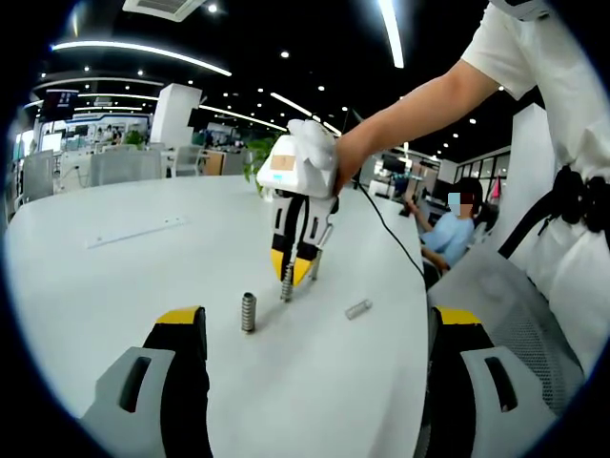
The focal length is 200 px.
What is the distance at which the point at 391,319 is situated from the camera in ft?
0.920

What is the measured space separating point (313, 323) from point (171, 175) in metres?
3.013

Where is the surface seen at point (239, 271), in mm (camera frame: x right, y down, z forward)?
(-127, 82, 322)

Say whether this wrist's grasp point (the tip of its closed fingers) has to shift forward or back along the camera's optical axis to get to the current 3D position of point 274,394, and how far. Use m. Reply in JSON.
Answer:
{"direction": "forward", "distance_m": 0.022}

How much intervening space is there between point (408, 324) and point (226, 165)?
496.6 centimetres

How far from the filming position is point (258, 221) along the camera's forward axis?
0.559 m

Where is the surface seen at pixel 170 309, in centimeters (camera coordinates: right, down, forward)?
(-18.5, 11.1, 19.3)

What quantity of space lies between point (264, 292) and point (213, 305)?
0.082 m

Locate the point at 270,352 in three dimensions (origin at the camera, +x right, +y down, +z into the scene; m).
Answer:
(-0.049, 0.143, 0.188)

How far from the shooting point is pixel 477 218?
93.9 centimetres

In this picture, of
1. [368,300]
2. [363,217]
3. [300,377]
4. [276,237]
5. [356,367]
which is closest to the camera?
[300,377]

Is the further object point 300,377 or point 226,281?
point 226,281

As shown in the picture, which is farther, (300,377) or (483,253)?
(483,253)

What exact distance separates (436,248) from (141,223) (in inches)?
52.76

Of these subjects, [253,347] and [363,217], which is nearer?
[253,347]

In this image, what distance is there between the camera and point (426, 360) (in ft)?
0.647

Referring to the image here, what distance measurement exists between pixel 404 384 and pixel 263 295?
0.230 meters

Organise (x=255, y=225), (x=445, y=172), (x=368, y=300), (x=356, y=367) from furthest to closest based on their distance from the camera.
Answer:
(x=445, y=172) > (x=255, y=225) > (x=368, y=300) > (x=356, y=367)

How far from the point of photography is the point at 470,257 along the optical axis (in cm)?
30.7

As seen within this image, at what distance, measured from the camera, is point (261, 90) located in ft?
14.760

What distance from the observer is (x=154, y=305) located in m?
0.186

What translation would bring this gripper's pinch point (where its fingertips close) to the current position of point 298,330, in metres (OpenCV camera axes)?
(-0.023, 0.077, 0.115)

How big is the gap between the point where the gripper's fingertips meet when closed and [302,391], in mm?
113

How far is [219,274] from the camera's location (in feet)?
0.977

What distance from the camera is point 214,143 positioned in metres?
5.443

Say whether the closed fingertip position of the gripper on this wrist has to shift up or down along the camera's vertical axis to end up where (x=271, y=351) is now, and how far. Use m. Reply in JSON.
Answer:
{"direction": "down", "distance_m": 0.084}

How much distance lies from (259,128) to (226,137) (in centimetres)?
113.0
